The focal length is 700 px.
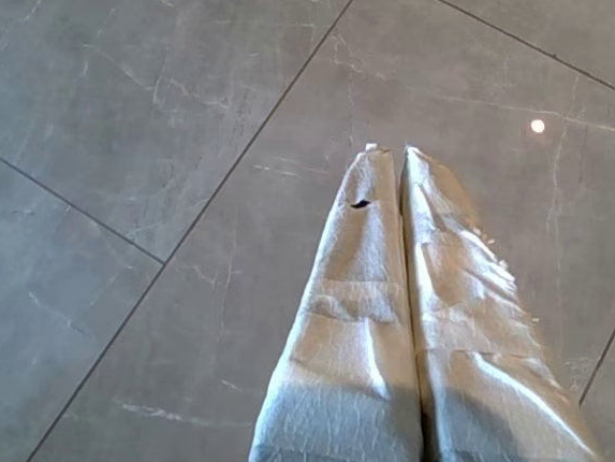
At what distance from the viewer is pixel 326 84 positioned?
757mm

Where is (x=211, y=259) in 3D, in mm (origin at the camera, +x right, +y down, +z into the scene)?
(-96, 28, 705)

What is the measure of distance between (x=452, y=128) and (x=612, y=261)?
0.210m

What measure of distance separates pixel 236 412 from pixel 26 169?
34.0 centimetres

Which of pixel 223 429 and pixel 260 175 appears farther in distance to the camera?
pixel 260 175

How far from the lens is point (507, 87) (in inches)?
29.35

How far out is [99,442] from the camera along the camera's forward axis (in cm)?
66.0

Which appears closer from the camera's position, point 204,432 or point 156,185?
point 204,432

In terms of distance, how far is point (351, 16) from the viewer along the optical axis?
78.1 cm

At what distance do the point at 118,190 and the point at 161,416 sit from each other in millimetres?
234

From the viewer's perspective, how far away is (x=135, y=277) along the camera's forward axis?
703 mm

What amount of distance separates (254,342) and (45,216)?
25.6 centimetres

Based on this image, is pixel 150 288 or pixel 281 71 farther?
pixel 281 71

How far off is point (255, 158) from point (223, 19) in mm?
176

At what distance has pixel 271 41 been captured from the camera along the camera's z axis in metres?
0.776

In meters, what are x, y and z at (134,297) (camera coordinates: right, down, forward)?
(-0.171, 0.065, 0.697)

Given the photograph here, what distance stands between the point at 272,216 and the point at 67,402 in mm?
264

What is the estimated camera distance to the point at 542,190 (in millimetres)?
709

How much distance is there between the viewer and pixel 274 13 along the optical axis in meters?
0.787

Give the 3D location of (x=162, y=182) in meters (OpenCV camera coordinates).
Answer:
(-0.152, -0.051, 0.732)

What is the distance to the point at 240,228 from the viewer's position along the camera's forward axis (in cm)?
71.3
